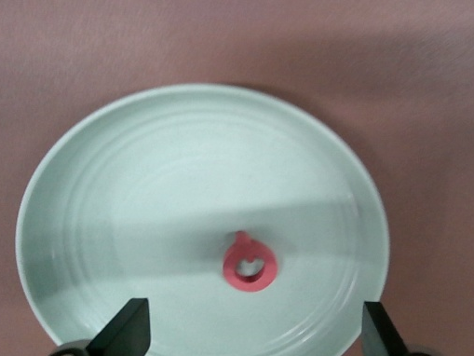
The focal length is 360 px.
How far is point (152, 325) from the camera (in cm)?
23.4
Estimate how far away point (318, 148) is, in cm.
19.9
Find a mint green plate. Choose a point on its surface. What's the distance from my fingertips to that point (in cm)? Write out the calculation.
Where the fingertips would meet: pixel (256, 319), depth ≈ 16.4 cm
Mint green plate: pixel (165, 169), depth ≈ 20.2 cm
Forward = object depth − fingertip depth = 20.2 − 16.4 = 3.8 cm
Right of the fingertips ≈ -5.4 cm
Down from the fingertips ≈ -7.0 cm
Distance = √(forward² + right² + down²) = √(3.8² + (-5.4)² + (-7.0)²) = 9.6 cm
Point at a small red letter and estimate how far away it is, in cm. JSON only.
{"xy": [249, 268], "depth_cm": 22.7}
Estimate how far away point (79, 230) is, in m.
0.207
